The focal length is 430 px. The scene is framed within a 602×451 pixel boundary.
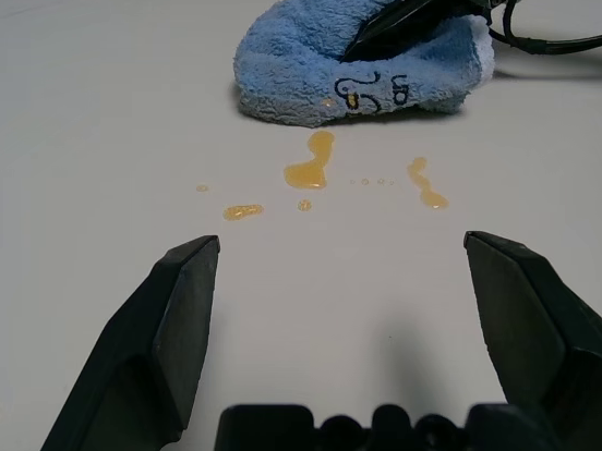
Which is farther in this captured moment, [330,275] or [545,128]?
[545,128]

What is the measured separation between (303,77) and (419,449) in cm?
25.2

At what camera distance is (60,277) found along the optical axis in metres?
0.195

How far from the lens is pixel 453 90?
0.275 metres

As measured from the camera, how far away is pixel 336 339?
178 mm

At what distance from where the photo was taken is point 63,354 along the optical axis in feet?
0.555

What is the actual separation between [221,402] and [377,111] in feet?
0.680

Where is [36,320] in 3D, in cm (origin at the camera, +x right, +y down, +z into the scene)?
(-11.0, 4.0, 17.9)

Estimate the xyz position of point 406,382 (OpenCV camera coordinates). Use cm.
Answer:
(4.0, 6.1, 16.4)

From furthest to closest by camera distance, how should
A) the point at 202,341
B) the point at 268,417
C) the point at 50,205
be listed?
1. the point at 50,205
2. the point at 202,341
3. the point at 268,417

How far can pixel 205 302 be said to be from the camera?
0.366 feet

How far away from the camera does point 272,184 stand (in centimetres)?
24.6

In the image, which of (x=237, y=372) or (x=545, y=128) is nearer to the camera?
(x=237, y=372)

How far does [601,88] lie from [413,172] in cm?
19.7

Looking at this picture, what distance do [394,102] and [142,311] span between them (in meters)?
0.239

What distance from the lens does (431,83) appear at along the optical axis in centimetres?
27.5

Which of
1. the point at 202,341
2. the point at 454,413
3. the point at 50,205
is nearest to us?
the point at 202,341

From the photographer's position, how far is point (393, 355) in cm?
17.2

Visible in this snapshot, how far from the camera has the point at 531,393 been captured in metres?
0.086

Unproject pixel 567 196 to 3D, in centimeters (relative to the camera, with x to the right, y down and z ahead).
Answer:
(15.2, -1.6, 24.2)

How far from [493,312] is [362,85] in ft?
0.665

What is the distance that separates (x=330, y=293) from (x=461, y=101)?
0.175 meters
